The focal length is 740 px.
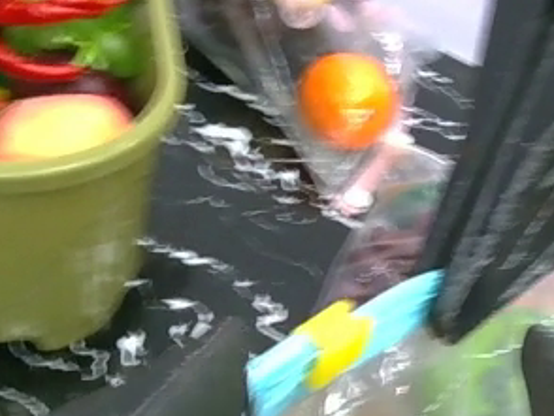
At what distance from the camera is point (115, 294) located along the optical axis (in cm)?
44.6

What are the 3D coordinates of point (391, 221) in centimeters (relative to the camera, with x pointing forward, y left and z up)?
(53.3, -8.4, -1.0)

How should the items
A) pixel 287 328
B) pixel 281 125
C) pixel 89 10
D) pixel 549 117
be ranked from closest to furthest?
1. pixel 549 117
2. pixel 89 10
3. pixel 287 328
4. pixel 281 125

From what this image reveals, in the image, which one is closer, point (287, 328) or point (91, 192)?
point (91, 192)

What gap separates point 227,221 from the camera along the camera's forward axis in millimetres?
540

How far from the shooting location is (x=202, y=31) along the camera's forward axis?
25.48 inches

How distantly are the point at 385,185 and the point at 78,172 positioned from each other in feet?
1.00

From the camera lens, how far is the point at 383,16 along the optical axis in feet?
2.01

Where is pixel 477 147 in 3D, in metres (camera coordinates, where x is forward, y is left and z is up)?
(0.144, -0.040, 0.012)

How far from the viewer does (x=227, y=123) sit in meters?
0.61

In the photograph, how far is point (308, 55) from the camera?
22.69 inches

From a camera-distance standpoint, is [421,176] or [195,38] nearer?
[421,176]

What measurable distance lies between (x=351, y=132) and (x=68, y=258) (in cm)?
26.0

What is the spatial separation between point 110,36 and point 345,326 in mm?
344

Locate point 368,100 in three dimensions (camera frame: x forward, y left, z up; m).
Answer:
(0.565, -0.071, 0.082)

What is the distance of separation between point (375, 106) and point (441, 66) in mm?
193

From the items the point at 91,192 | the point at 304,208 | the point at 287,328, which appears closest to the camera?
the point at 91,192

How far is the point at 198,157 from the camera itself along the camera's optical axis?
1.908 feet

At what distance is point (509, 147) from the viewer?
5.43 inches

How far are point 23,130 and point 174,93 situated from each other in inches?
2.77

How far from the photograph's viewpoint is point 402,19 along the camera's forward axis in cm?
61.7

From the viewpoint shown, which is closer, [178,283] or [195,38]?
[178,283]

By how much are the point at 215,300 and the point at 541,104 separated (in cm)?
37.6
